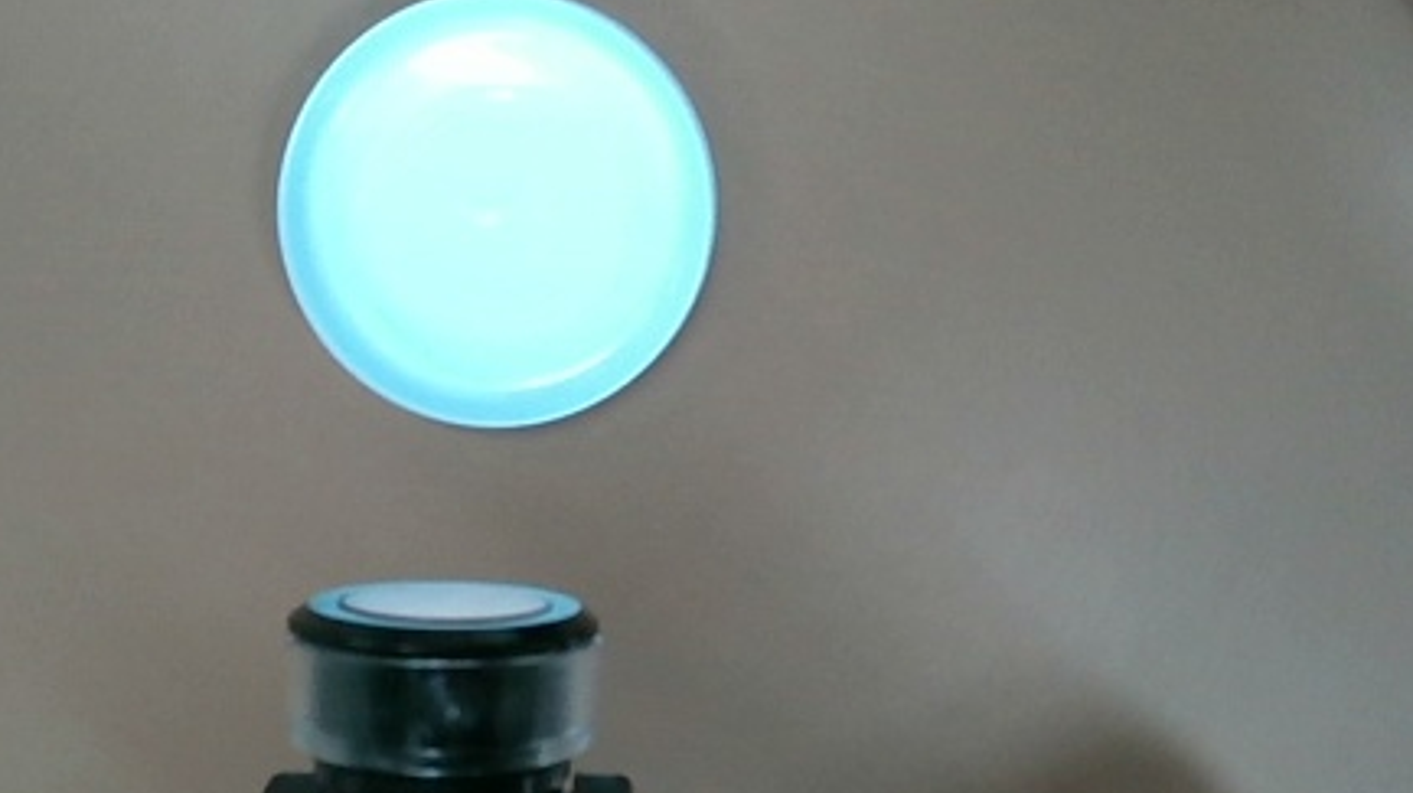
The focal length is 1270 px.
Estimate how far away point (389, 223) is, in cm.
55.5
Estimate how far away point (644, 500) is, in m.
0.582
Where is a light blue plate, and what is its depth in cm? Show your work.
Location: (494, 171)
Endpoints: (302, 305), (693, 110)
Span in pixels = sqrt((693 - 302)^2 + (305 - 110)^2) = 437 px
True span ≈ 18.7 cm
Depth = focal length * true span / span in pixels = 1270 * 18.7 / 437 = 54.3 cm
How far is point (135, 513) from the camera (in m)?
0.582
